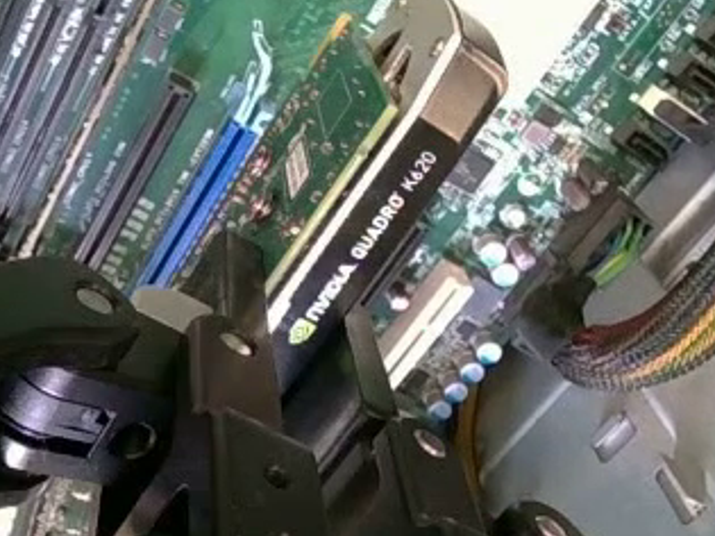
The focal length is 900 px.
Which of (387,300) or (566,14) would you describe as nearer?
(566,14)

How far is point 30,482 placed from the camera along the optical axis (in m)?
0.100

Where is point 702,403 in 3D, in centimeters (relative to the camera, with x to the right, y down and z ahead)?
(8.6, 3.5, 23.6)

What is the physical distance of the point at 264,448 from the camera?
94 millimetres

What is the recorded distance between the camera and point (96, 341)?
3.96 inches

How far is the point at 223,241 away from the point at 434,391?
7.05 inches

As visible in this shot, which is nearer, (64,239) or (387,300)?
(64,239)

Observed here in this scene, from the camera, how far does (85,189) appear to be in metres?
0.264

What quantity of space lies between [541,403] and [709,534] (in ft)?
0.267

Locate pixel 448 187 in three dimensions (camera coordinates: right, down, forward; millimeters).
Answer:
(27, -24, 279)

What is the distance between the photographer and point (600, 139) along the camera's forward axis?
10.99 inches

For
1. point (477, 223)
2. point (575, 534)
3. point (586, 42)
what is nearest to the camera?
point (575, 534)

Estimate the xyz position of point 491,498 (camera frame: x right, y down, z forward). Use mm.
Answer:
(42, 74, 288)

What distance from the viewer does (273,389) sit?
11.1cm

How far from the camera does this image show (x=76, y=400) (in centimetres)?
10.1

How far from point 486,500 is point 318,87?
177 millimetres

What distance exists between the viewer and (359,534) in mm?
114

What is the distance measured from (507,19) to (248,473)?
0.189m

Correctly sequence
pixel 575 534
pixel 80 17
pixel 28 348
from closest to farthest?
pixel 28 348 → pixel 575 534 → pixel 80 17

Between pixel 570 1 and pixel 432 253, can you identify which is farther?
pixel 432 253

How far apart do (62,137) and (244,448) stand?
0.618 ft

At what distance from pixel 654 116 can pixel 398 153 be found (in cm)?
16.7

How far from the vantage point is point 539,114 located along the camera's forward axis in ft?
0.891
